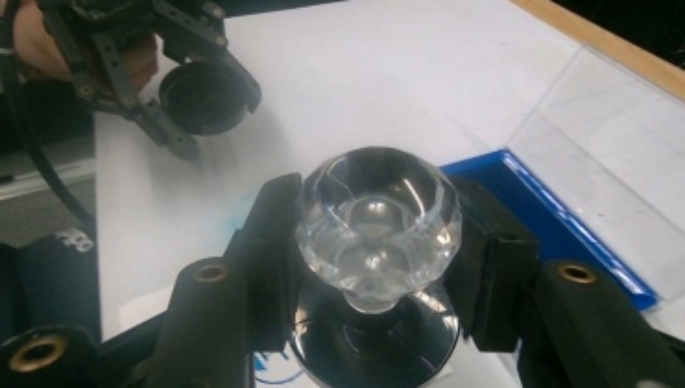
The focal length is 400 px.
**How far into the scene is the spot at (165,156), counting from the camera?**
303 millimetres

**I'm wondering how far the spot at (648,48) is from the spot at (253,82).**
1611 millimetres

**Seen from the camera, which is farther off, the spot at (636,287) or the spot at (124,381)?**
The spot at (636,287)

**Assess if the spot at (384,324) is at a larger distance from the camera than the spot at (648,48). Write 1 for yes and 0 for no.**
0

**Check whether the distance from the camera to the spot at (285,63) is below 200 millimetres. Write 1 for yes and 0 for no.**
0

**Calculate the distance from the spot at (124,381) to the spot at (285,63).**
372 millimetres

